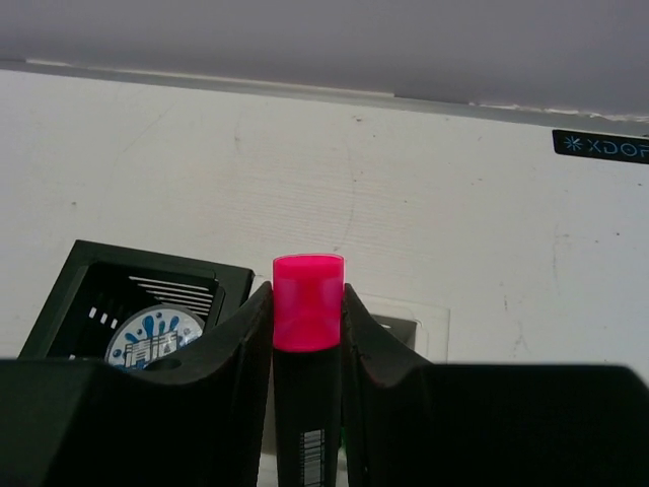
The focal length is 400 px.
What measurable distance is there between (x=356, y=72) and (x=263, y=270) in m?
0.257

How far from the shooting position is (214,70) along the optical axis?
478 millimetres

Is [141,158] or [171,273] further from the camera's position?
[141,158]

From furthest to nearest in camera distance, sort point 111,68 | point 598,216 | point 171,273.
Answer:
1. point 111,68
2. point 598,216
3. point 171,273

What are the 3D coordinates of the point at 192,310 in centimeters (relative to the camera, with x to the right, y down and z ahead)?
(-8.3, 3.8, 24.8)

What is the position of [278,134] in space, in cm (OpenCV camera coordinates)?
(-5.0, -12.4, 42.8)

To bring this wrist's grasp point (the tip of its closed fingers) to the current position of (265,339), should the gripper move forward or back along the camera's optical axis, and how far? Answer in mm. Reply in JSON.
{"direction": "back", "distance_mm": 35}

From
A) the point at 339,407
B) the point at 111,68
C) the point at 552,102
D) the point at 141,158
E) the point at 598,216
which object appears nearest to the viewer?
the point at 339,407

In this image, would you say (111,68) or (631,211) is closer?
(631,211)

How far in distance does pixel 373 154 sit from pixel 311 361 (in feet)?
1.017

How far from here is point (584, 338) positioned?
328mm

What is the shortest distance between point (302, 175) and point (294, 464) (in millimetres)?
298

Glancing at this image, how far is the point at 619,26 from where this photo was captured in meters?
0.363

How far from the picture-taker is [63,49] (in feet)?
1.605

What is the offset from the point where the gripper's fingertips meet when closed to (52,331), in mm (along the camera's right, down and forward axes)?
(-137, 26, 57)

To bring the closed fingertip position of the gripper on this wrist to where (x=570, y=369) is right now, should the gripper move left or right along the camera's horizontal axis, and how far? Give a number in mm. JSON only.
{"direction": "right", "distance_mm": 28}

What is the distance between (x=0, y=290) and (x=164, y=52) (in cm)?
31.2

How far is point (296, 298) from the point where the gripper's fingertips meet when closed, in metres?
0.017

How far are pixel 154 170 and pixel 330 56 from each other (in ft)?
0.747

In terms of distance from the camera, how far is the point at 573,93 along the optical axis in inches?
17.01

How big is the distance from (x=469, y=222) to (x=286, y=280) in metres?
0.288

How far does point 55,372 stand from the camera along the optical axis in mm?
34

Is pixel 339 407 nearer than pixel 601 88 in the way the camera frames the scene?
Yes

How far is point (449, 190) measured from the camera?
1.288ft

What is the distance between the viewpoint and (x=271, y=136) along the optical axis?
427 mm

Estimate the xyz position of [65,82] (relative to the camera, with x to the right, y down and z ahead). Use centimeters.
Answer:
(-31.0, -19.9, 46.9)

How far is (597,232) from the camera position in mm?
369
